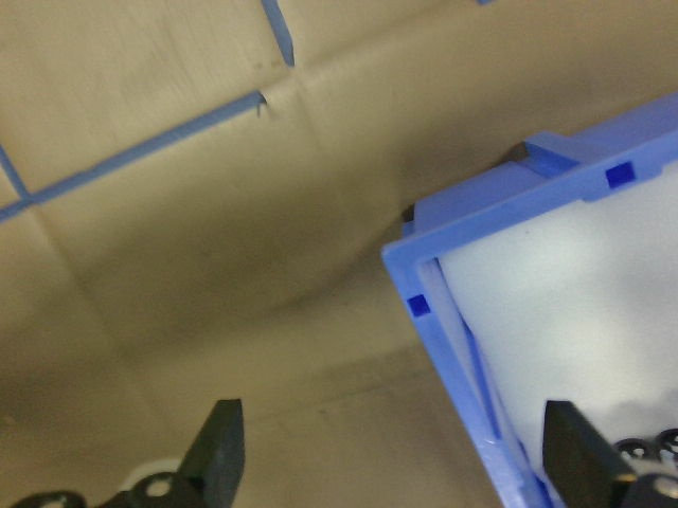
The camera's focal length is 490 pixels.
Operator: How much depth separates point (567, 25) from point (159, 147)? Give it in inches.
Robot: 2.2 inches
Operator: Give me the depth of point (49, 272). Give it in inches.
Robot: 15.8 inches
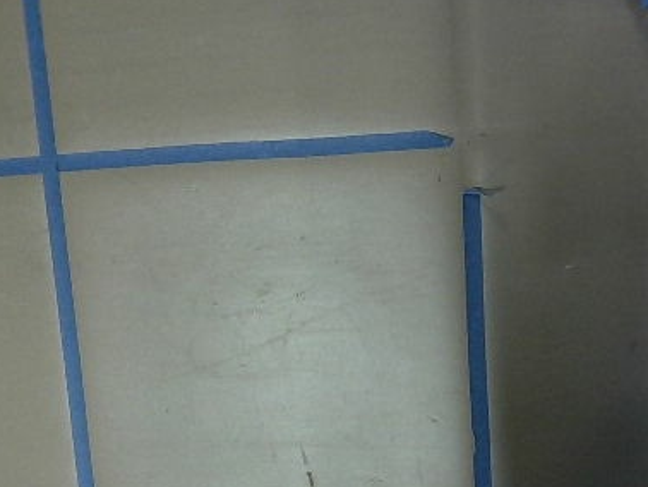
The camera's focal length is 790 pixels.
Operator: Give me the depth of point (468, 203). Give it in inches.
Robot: 17.2 inches
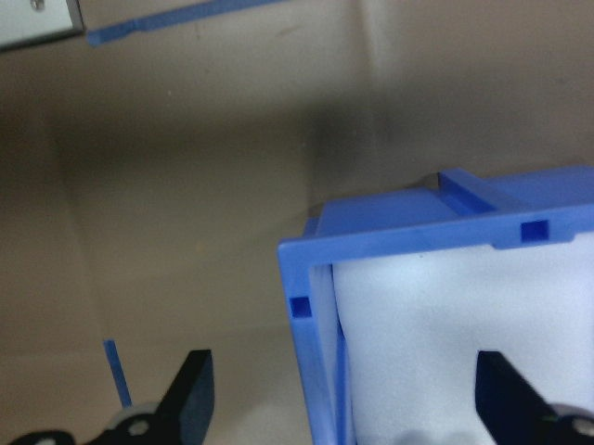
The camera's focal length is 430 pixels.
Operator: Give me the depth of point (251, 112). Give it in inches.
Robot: 11.8 inches
